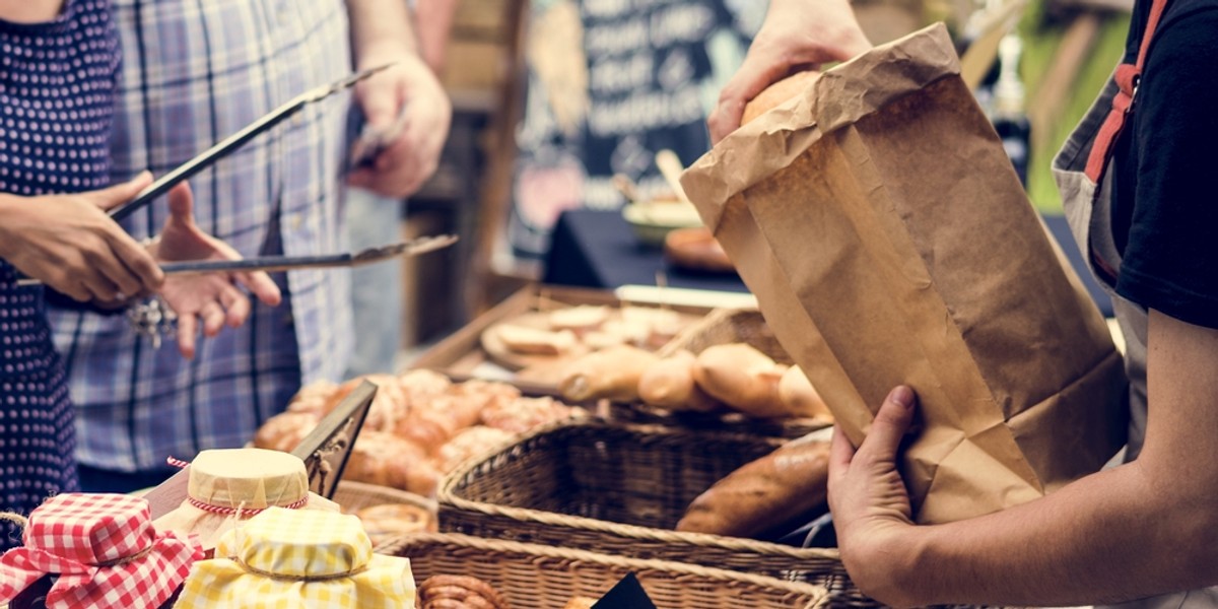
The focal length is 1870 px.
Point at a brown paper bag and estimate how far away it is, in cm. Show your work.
Pixel: (920, 276)
Endpoints: (792, 102), (1062, 481)
Span in the image = sqrt((1062 - 792)^2 + (481 - 102)^2) = 465 px
True span: about 33.8 cm
Depth = focal length * true span / span in the image = 1870 * 33.8 / 465 = 135.9 cm
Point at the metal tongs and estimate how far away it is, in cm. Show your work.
Pixel: (269, 261)
Endpoints: (17, 282), (452, 235)
Span in the image = sqrt((452 - 17)^2 + (282 - 235)^2) = 438 px
True span: about 35.3 cm
Depth = focal length * true span / span in the image = 1870 * 35.3 / 438 = 150.7 cm
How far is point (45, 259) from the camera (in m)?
1.544
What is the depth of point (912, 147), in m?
1.343
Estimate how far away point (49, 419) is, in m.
1.637
